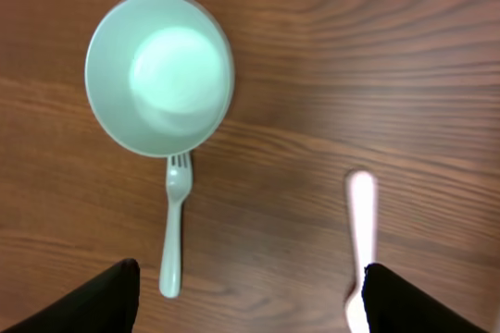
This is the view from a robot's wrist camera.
In the camera's picture, would you move the gripper up or down to point at the white cup? Tell me briefly. -> I'd say up.
Tell me which way, left or right, the TCP should go for the white cup. Tell me briefly. -> Left.
